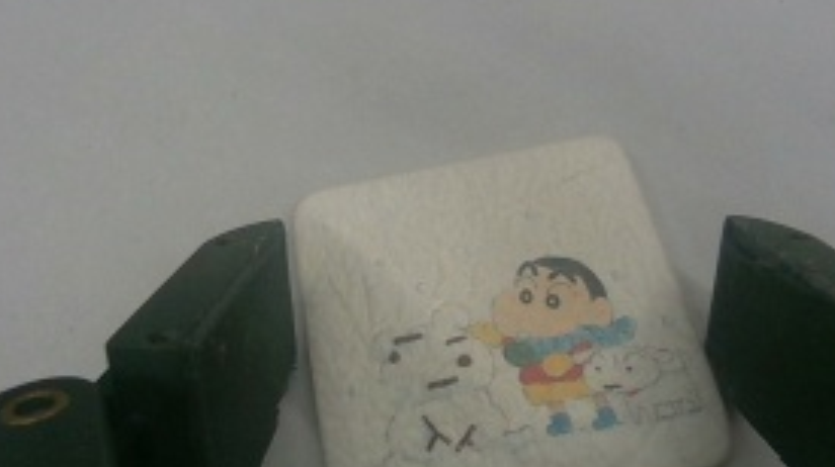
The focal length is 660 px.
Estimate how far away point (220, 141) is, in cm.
12.0
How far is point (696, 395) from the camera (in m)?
0.095
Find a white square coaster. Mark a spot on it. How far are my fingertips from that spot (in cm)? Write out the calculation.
Where the fingertips would meet: at (506, 307), depth ≈ 11.2 cm
White square coaster: at (520, 398), depth ≈ 9.4 cm
Ahead = object depth - fingertip depth = 9.4 - 11.2 = -1.8 cm
Right of the fingertips ≈ 0.1 cm
Down from the fingertips ≈ 1.2 cm
Total distance = √(ahead² + right² + down²) = √((-1.8)² + 0.1² + 1.2²) = 2.2 cm
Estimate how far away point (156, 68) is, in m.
0.127
